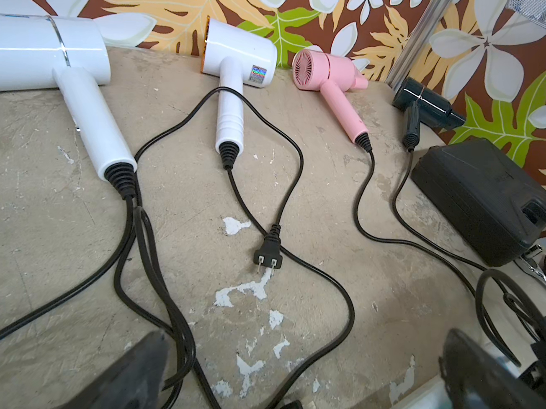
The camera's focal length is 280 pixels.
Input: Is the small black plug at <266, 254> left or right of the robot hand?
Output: left
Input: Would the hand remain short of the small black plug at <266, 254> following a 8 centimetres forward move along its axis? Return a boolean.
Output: true
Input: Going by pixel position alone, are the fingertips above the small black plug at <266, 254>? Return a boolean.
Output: false
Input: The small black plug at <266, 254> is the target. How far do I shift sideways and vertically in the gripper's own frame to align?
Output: left 3.9 centimetres and down 8.6 centimetres
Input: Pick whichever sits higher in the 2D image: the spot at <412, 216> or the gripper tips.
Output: the spot at <412, 216>
